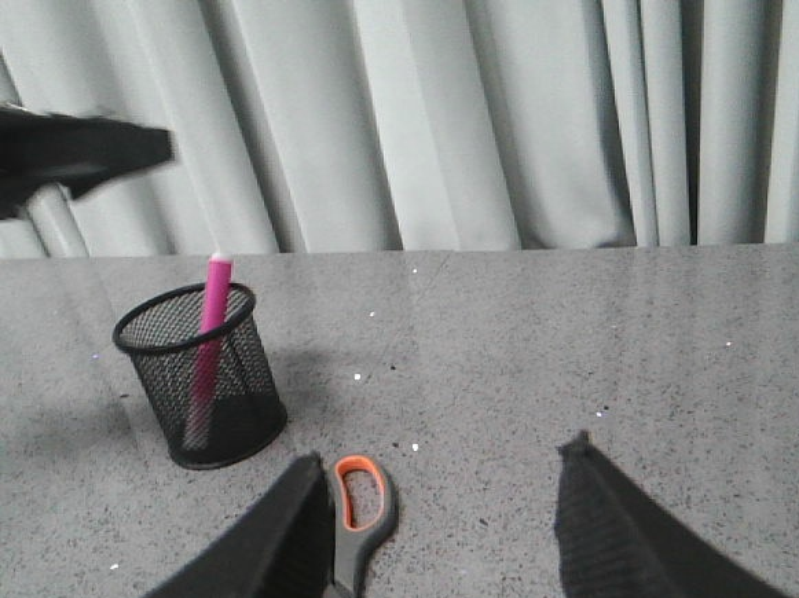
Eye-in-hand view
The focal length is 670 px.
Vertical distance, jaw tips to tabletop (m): 0.191
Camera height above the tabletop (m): 0.274
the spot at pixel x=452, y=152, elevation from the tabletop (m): 0.104
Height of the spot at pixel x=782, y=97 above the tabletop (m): 0.119
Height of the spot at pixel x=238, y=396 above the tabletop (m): 0.040
